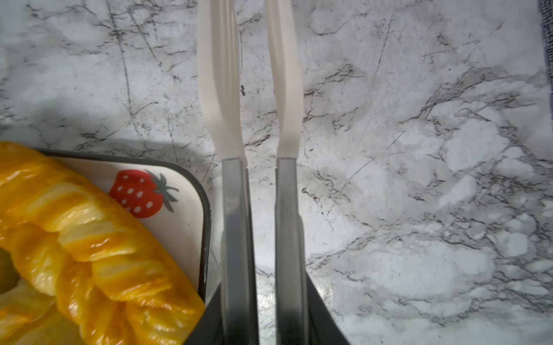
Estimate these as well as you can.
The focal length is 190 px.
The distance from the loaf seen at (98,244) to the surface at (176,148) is 3.5 inches.
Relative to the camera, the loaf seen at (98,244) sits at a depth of 5.3 inches.
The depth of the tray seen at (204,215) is 6.6 inches.
